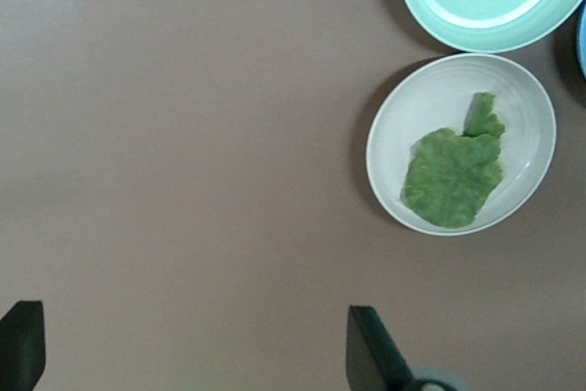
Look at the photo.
To approach the wrinkled green lettuce leaf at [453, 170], should a gripper at the image's centre head right or left in the picture? -> right
Which vertical edge of the frame is the closest one to the wrinkled green lettuce leaf, right or left? -> right
